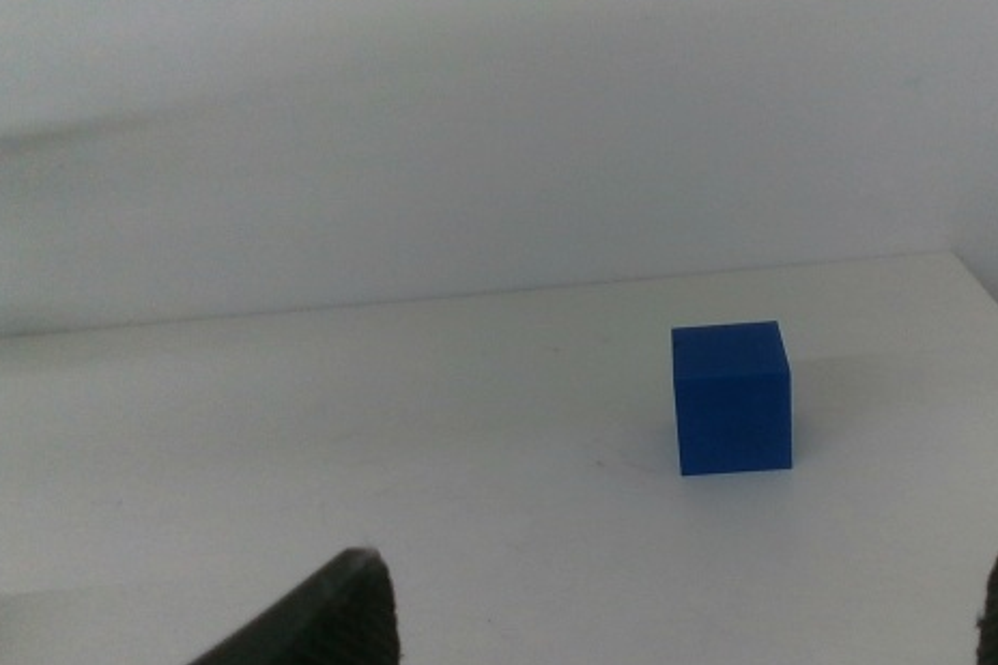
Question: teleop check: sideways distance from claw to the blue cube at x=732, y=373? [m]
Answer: Right by 0.033 meters

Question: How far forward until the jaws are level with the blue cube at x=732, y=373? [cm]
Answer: 29.6 centimeters

